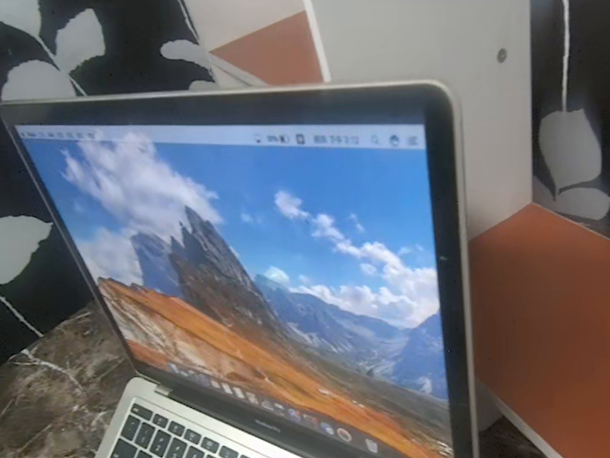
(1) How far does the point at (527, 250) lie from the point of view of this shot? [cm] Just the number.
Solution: 35.6
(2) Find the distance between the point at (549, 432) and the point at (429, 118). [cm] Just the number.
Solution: 17.5
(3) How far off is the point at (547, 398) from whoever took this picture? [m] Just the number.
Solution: 0.253
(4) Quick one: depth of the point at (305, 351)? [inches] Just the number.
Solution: 10.1
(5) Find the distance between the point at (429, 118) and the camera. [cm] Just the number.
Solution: 16.0
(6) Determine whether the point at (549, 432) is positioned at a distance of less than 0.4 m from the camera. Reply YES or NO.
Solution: YES.
